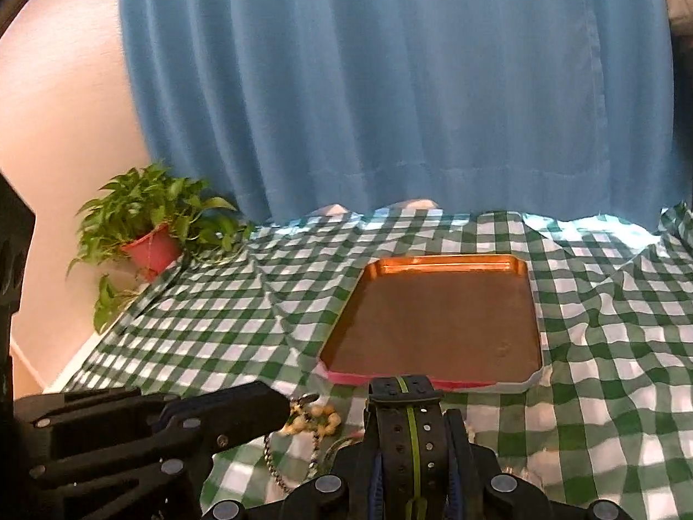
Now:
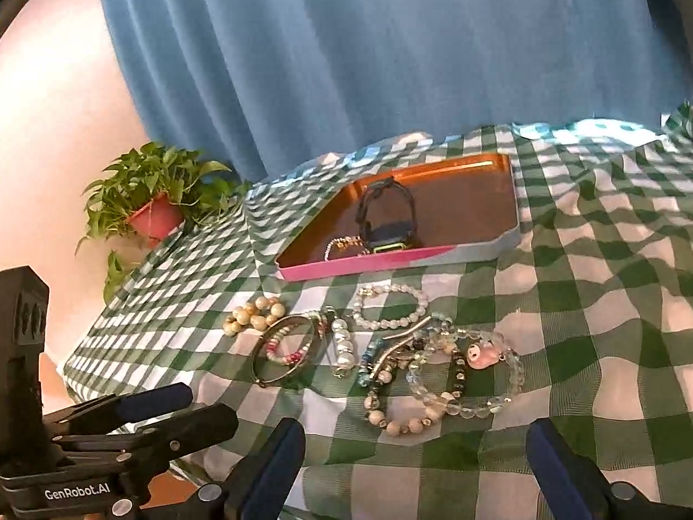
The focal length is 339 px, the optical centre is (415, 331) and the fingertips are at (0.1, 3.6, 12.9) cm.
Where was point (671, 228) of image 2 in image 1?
[657, 371]
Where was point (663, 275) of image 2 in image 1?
[646, 421]
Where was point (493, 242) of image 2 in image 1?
[524, 383]
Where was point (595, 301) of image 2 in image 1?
[597, 444]
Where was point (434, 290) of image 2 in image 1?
[478, 421]
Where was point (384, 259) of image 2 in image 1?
[432, 383]
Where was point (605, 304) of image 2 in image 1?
[603, 448]
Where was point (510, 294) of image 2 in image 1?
[536, 431]
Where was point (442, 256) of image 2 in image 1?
[481, 389]
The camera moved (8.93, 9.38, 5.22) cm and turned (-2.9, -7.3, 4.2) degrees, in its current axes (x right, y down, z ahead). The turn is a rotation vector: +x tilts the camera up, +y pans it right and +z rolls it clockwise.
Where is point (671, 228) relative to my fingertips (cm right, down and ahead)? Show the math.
Same point in image 1: (657, 371)
Lens distortion: too large to triangulate
Depth by eye ≈ 21.7 cm
Right of the camera ≈ 21.8 cm
Down from the camera ≈ -8.7 cm
Offset = (right, down, depth) − fingertips = (21.8, -8.7, 21.7) − (0.1, 3.6, 12.9) = (21.7, -12.3, 8.8) cm
If I closed now, would that point be between the fingertips? no
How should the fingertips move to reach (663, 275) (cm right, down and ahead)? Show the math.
Same point in image 1: (646, 421)
Lens distortion: too large to triangulate
Depth by eye ≈ 17.7 cm
Right of the camera ≈ 16.3 cm
Down from the camera ≈ -3.7 cm
Offset = (right, down, depth) − fingertips = (16.3, -3.7, 17.7) − (0.1, 3.6, 12.9) = (16.2, -7.3, 4.8) cm
If I closed now, would that point be between the fingertips? no
